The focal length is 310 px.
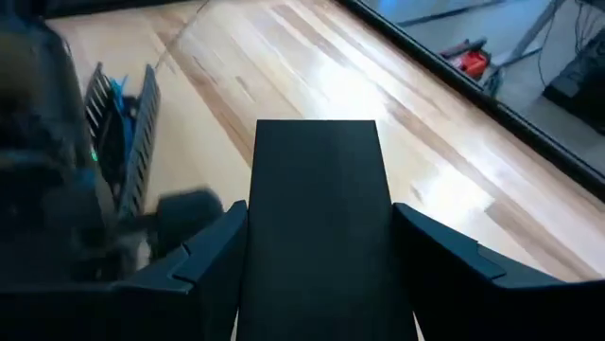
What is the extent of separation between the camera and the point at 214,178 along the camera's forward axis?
299 millimetres

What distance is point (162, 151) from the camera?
0.308 meters

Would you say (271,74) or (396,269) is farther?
(271,74)

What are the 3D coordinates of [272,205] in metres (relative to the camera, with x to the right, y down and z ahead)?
(-0.009, 0.011, 0.096)

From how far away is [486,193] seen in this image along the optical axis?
13.68 inches

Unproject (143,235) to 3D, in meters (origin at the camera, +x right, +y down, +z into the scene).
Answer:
(-0.094, 0.039, 0.181)

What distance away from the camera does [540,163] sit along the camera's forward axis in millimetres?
392

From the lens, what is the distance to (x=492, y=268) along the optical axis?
63mm

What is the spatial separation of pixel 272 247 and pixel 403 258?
0.039 m

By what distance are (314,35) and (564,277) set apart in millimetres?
440

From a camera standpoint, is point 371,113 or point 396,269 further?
point 371,113

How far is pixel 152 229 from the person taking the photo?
18.1 centimetres

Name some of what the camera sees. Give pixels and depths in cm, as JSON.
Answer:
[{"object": "flat black cover strip", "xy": [317, 218], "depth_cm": 9.4}]

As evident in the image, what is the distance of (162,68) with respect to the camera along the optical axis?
0.382 m

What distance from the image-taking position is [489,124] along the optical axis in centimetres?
42.6

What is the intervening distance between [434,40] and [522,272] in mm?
2596

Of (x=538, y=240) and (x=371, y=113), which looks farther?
(x=371, y=113)

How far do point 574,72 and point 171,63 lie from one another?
8.426 ft
